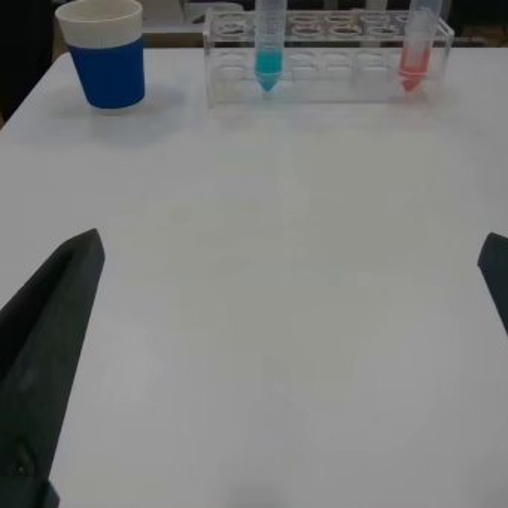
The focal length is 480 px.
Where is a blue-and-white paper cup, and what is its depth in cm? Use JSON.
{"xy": [102, 23], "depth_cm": 41.0}
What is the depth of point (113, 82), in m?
0.45
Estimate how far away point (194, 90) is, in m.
0.52
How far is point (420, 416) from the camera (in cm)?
24.5
